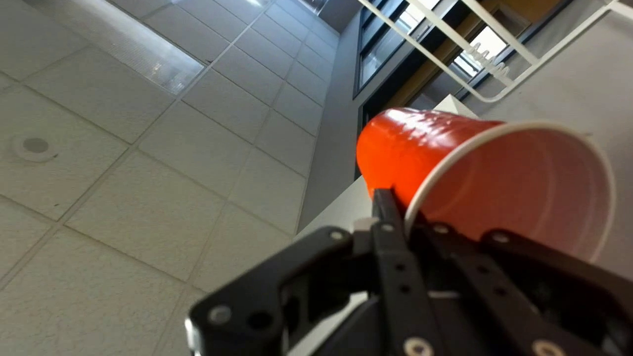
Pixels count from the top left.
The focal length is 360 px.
**farther from camera: the spot at pixel (274,311) or the spot at pixel (156,40)?**
The spot at pixel (156,40).

**farther from camera: the spot at pixel (4,156) or the spot at pixel (200,36)?**
The spot at pixel (200,36).

**farther from camera: the spot at pixel (308,323) or the spot at pixel (40,162)?**
The spot at pixel (40,162).

